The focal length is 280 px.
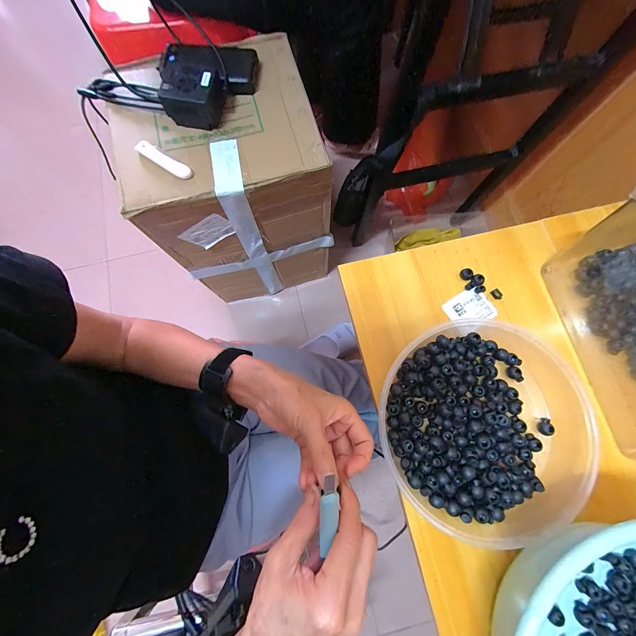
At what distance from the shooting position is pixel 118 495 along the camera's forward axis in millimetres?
294

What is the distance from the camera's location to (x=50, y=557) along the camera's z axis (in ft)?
0.833

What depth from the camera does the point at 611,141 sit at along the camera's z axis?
55.6 centimetres

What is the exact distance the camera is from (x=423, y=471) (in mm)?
306

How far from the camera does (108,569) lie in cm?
27.4

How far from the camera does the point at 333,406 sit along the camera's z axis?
26.3 cm

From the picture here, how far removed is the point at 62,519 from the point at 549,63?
2.878 ft

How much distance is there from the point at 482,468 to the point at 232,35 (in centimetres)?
76.3

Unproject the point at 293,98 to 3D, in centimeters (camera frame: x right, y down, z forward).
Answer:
(-4.1, -36.7, 46.1)

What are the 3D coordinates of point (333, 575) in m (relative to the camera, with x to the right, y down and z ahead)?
(0.010, 0.169, 0.182)

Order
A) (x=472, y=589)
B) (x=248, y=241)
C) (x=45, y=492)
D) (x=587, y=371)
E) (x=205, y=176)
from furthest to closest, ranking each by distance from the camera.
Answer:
1. (x=248, y=241)
2. (x=205, y=176)
3. (x=587, y=371)
4. (x=472, y=589)
5. (x=45, y=492)

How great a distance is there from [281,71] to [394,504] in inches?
39.57

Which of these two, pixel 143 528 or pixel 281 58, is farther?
pixel 281 58

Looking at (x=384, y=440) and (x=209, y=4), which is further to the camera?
(x=209, y=4)

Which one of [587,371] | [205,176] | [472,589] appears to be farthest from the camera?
[205,176]

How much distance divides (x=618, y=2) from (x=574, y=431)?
1.926ft

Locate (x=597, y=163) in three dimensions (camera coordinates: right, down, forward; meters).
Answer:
(0.605, -0.335, 0.598)

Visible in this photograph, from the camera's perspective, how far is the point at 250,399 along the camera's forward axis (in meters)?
0.270

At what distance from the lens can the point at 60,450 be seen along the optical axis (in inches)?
10.59

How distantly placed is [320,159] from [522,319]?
0.383 meters

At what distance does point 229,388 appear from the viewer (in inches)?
10.88

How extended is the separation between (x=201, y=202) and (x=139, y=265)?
0.655 meters

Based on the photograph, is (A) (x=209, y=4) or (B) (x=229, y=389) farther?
(A) (x=209, y=4)
